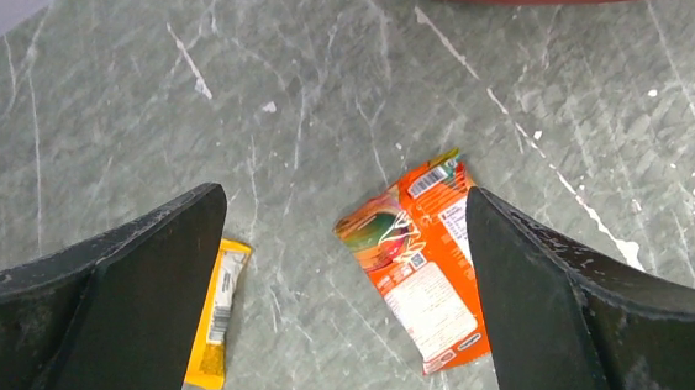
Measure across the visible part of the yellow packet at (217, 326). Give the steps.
Physical span ≈ 12.7 cm
Edge pixels: (202, 387), (238, 243)
Span in pixels = √((238 − 202)² + (387 − 243)²) = 148 px
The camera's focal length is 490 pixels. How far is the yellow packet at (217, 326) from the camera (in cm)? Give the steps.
Distance = focal length × physical span / span in pixels = 490 × 12.7 / 148 = 42.0 cm
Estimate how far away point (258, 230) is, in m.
0.460
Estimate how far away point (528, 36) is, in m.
0.471
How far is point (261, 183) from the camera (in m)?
0.471
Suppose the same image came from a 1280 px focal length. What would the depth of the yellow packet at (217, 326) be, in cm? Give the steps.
Distance = focal length × physical span / span in pixels = 1280 × 12.7 / 148 = 109.8 cm
